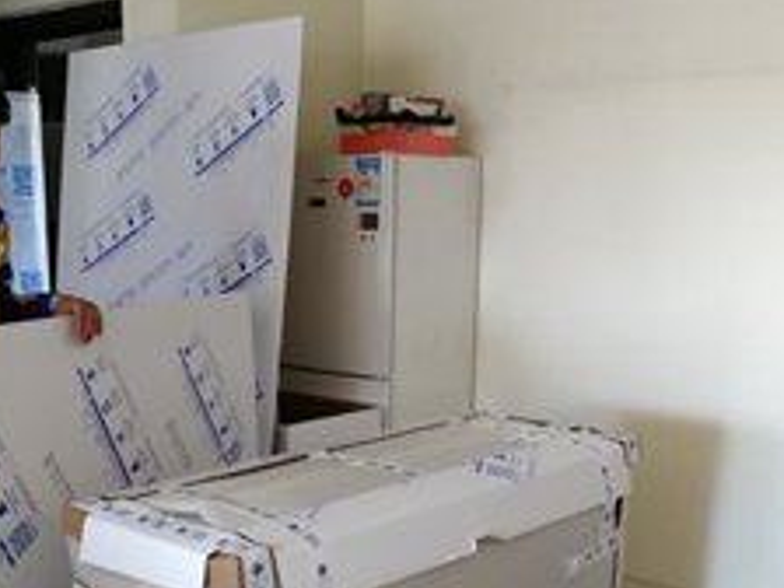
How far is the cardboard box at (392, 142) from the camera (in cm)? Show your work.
Edges: (338, 139), (460, 141)
Real span ~ 45.1 cm
Span in pixels = sqrt((460 - 338)**2 + (141 - 139)**2) = 122 px
Focal length ~ 1090 px
Distance from the camera = focal length * real span / span in pixels = 1090 * 45.1 / 122 = 402.9 cm
